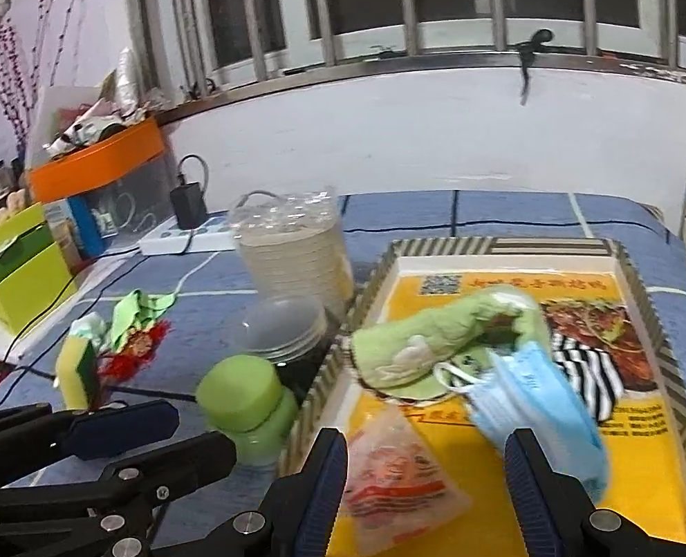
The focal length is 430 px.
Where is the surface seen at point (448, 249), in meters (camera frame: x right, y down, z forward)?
(0.103, -0.030, 0.412)

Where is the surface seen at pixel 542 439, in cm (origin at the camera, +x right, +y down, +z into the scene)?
(8.2, 6.7, 15.5)

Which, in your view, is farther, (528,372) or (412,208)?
(412,208)

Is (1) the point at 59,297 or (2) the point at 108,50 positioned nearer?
(1) the point at 59,297

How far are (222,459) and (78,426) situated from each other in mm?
68

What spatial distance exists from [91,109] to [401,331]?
30.49 inches

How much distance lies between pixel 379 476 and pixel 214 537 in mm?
146

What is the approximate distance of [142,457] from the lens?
12.4 centimetres

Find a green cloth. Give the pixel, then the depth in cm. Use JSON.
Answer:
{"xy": [425, 347], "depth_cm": 23.8}

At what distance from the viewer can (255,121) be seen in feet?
2.489

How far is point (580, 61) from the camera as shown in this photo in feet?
1.693

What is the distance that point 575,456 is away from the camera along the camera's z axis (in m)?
0.143

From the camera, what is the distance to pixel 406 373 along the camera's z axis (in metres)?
0.256

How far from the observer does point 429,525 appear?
0.177 m

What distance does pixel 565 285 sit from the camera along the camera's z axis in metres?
0.352

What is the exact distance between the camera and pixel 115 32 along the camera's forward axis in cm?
73.7

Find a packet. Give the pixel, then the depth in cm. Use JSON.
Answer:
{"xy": [401, 482], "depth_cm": 19.6}

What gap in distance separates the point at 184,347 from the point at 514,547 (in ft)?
1.122

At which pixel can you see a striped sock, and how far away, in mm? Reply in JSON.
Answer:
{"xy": [591, 371], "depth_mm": 221}

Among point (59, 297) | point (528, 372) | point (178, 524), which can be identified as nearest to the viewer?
point (528, 372)
